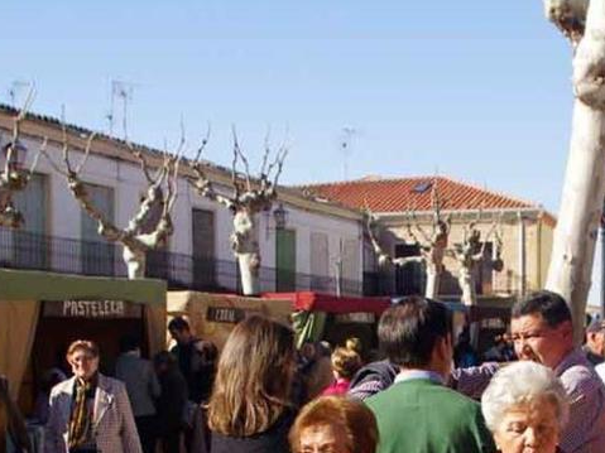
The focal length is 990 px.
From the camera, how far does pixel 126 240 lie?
20804 millimetres

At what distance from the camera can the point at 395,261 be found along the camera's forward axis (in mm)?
39972

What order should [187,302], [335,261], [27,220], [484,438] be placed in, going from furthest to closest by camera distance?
[335,261]
[27,220]
[187,302]
[484,438]

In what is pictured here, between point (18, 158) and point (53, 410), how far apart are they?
1060 centimetres

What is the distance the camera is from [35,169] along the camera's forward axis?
23457 millimetres

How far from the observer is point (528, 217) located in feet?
151

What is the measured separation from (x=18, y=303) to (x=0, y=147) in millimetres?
13684

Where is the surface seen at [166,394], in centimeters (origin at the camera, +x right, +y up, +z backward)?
(-136, -167, -983)

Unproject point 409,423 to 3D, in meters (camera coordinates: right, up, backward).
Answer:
(0.32, -0.59, -3.01)

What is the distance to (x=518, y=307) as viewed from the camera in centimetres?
392

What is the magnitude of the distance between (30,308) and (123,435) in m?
3.54

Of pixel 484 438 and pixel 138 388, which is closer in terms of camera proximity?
pixel 484 438

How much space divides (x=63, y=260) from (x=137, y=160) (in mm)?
3916

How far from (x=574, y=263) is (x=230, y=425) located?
2934mm

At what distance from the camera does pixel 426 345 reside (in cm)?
327

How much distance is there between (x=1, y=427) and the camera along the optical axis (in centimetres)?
587

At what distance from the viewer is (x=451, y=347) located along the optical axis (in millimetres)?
3409

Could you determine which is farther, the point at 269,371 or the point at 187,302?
the point at 187,302

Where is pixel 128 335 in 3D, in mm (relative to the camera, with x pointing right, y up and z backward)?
(-1870, -1166, -10569)

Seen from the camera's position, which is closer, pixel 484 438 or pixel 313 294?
pixel 484 438

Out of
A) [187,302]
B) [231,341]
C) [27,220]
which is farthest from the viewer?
[27,220]

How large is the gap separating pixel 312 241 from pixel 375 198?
1202cm

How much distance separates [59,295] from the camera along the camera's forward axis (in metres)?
9.57
